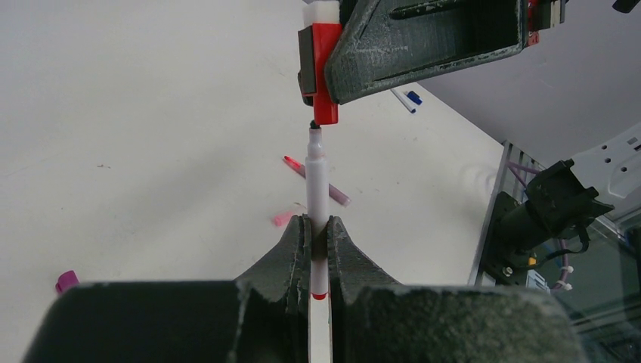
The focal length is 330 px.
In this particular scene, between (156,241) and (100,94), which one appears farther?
(100,94)

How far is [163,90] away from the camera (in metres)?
0.427

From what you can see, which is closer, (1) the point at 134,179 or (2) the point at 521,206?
(1) the point at 134,179

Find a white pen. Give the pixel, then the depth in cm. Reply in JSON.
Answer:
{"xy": [317, 182], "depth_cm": 12.7}

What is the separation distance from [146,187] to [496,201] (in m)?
0.535

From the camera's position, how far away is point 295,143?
46.4 centimetres

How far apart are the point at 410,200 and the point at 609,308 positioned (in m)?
0.387

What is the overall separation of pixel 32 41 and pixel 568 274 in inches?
32.42

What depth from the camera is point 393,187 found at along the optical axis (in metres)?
0.491

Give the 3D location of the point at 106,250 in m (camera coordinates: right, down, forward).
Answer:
(-0.193, 0.058, 0.287)

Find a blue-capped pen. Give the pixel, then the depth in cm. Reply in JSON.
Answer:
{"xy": [405, 99], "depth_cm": 66.7}

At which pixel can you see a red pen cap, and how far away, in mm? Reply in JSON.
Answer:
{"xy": [319, 76], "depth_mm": 111}

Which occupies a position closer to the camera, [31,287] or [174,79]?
[31,287]

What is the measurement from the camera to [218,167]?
0.388 metres

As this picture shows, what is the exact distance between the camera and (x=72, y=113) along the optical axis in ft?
1.166

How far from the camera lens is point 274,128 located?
1.526 feet

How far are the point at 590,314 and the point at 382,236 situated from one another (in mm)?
372

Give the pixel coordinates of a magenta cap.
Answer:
[66, 280]

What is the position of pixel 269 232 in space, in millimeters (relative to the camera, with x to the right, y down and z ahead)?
(-61, 53, 362)

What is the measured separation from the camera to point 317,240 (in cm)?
11.2

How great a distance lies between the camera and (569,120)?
2.199 ft
